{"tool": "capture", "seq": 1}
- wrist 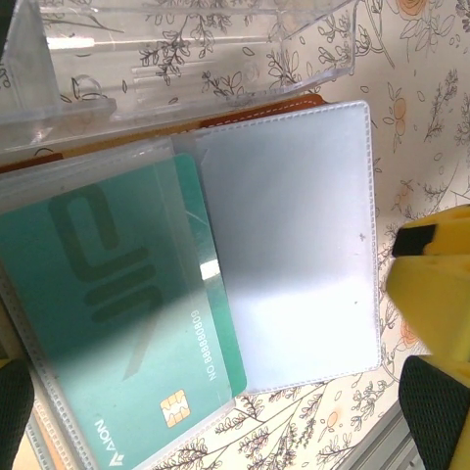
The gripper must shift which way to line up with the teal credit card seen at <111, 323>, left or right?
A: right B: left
B
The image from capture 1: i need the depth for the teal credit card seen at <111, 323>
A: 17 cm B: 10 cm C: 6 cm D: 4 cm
B
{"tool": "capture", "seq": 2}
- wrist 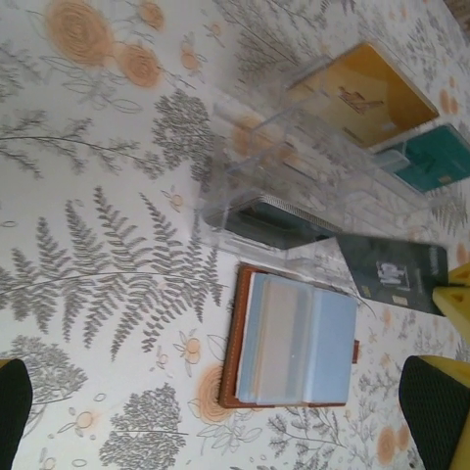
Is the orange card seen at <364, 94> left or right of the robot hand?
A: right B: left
A
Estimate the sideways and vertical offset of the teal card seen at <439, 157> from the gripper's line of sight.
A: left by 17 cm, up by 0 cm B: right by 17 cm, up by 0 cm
B
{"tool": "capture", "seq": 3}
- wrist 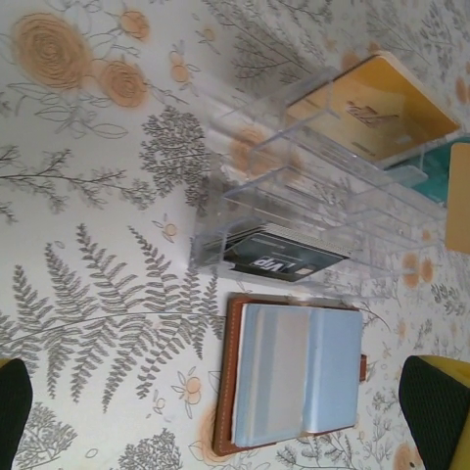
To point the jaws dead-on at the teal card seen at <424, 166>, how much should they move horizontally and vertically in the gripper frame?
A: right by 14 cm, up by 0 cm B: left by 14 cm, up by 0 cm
A
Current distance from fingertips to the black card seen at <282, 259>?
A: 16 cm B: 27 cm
A
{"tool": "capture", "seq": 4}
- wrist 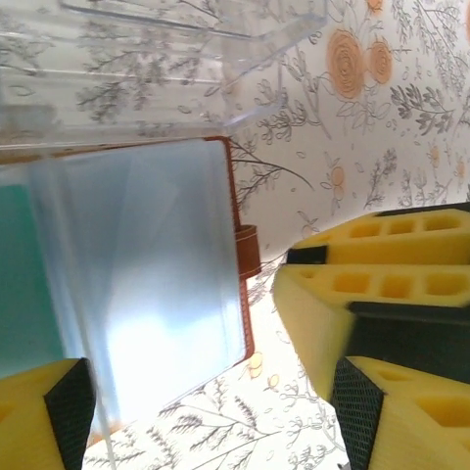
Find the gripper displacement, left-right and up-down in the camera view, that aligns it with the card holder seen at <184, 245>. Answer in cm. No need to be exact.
Left by 1 cm, up by 1 cm
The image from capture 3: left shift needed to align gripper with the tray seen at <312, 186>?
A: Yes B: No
B
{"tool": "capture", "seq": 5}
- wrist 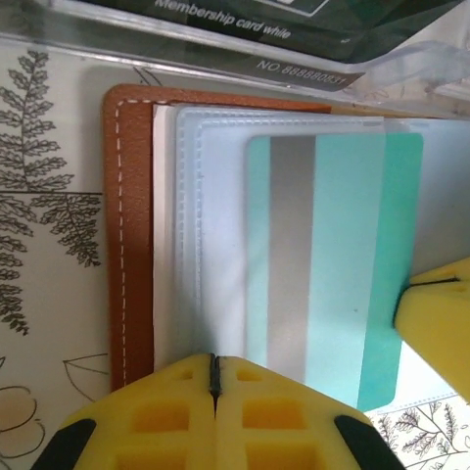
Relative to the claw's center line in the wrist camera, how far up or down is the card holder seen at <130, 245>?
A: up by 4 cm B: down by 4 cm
A
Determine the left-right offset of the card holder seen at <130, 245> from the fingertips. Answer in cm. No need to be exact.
Left by 2 cm
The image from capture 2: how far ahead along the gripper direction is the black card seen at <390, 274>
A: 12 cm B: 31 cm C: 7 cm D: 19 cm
A
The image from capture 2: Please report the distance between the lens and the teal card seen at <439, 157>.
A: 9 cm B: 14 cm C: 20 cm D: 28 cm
D
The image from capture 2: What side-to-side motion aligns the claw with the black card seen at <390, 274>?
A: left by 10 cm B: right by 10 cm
B
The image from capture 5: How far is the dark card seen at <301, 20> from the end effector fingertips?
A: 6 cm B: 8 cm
B
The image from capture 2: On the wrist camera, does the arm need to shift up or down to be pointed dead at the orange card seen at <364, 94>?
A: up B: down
A
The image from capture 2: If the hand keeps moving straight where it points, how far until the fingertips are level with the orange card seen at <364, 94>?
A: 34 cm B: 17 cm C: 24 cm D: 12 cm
B
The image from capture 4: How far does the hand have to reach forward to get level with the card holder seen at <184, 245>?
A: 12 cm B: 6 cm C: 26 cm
B
